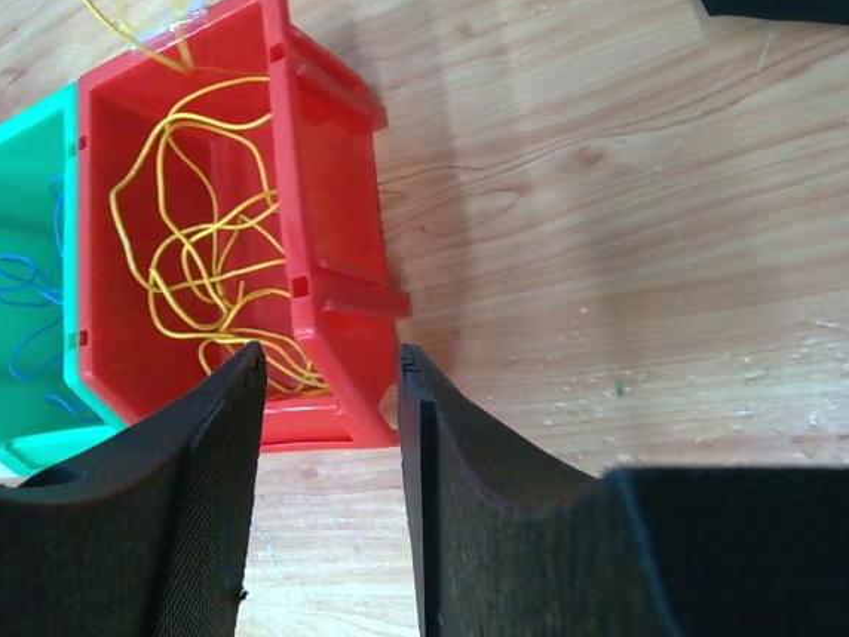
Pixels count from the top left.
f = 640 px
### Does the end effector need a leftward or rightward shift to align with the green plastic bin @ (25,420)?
left

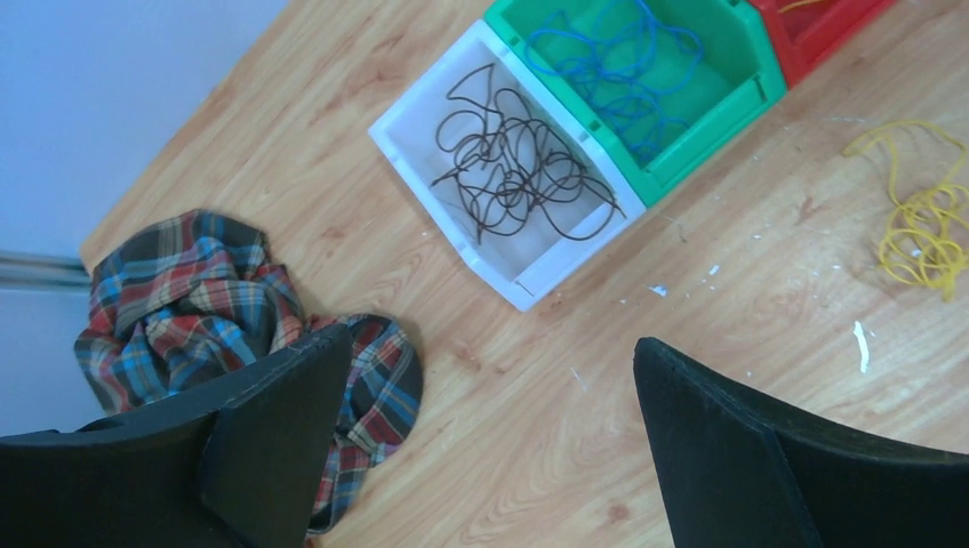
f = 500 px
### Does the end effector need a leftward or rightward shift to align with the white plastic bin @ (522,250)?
right

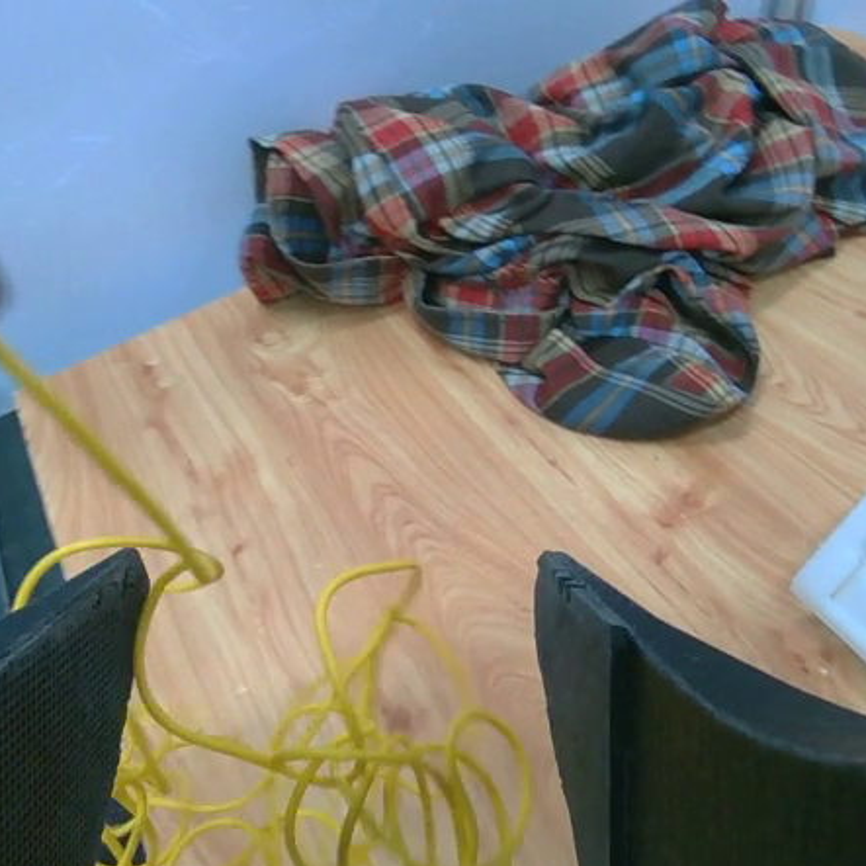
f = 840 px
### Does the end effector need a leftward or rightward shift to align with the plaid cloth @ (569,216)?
right

